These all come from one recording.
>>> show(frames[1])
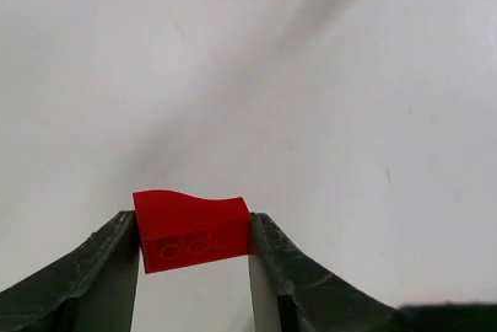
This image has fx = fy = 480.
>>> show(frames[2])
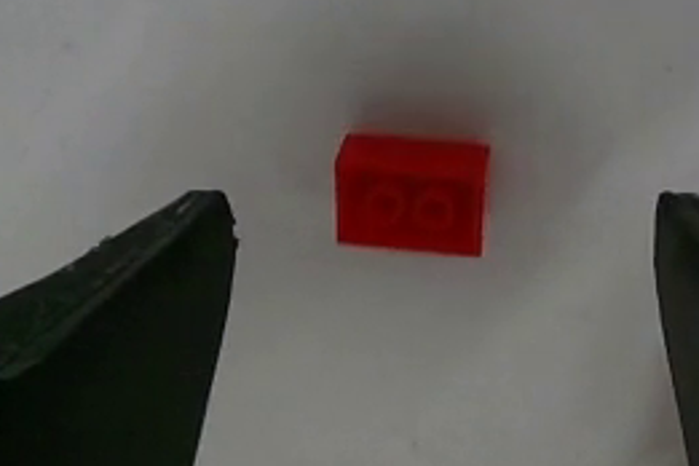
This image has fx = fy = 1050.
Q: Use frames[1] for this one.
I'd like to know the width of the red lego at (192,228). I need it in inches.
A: The red lego at (192,228) is approximately 0.9 in in width.
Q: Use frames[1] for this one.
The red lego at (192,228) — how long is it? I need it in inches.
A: The physical length of the red lego at (192,228) comes to roughly 1.3 in.
